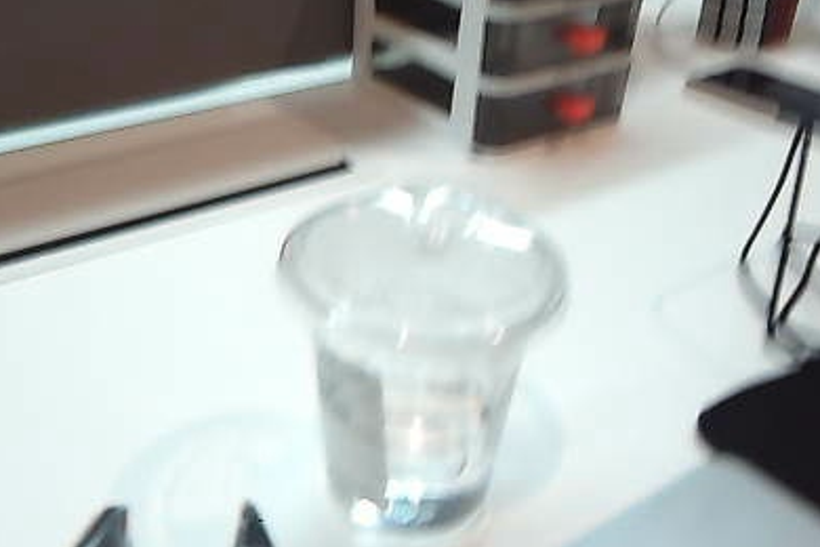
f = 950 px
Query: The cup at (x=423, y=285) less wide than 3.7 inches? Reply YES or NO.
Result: YES
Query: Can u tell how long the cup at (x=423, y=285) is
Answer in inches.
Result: It's 4.8 inches long.
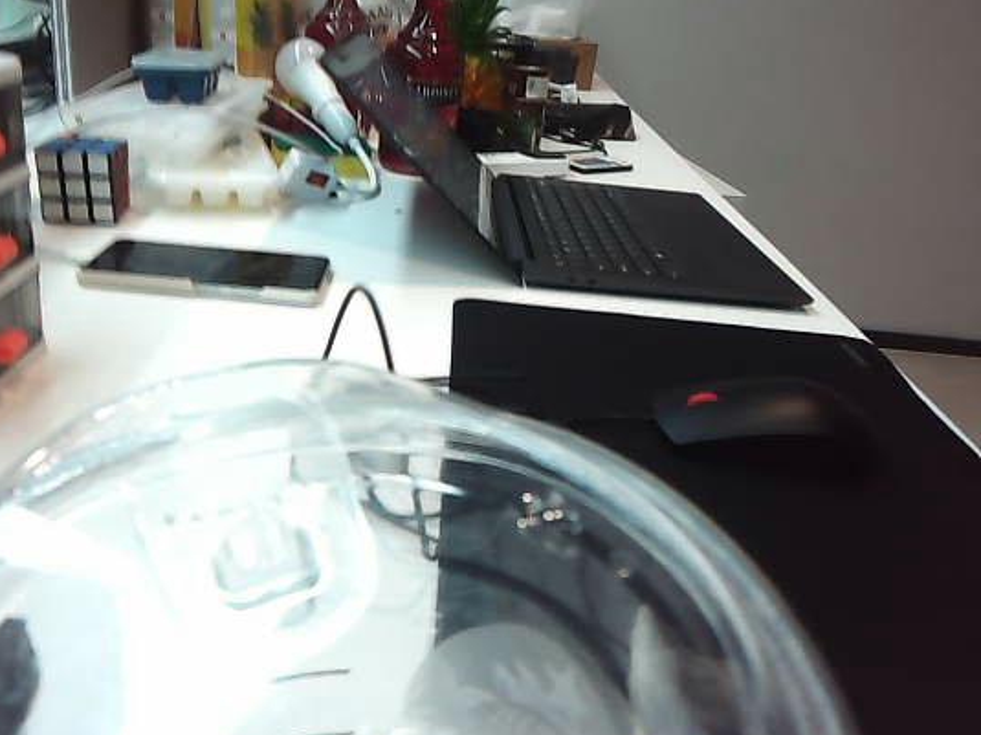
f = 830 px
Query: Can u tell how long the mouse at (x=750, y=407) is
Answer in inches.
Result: It's 4.0 inches long.
